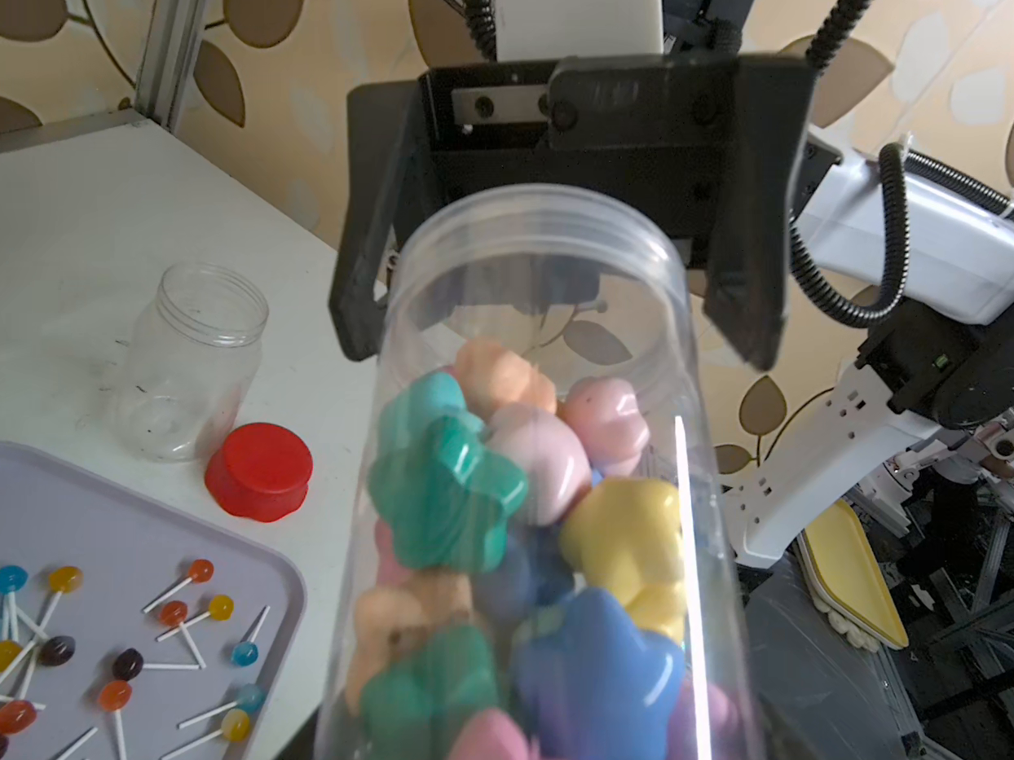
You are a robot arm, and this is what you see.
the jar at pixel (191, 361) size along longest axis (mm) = 138
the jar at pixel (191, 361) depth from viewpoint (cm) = 34.8
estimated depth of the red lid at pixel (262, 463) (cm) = 41.4
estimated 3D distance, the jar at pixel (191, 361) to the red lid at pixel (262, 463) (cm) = 9.4
